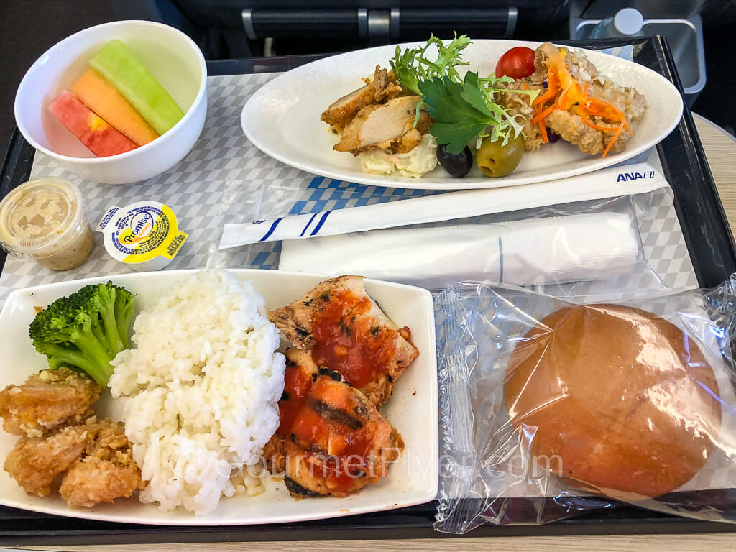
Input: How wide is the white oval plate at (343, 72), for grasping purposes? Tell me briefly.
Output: About 7.5 cm across.
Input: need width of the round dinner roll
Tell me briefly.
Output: It measures about 8.5 cm.
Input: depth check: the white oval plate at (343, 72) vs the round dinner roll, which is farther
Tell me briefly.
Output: It would be the white oval plate.
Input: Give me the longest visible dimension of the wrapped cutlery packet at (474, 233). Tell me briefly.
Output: 19.8 cm, roughly.
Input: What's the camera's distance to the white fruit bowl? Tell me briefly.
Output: Close to 38.2 cm.
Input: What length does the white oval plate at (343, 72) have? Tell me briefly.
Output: Maybe 22.9 cm.
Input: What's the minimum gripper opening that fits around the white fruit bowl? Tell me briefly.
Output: Looks like 9.8 cm.
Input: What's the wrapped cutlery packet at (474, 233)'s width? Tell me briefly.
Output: Close to 3.9 cm.
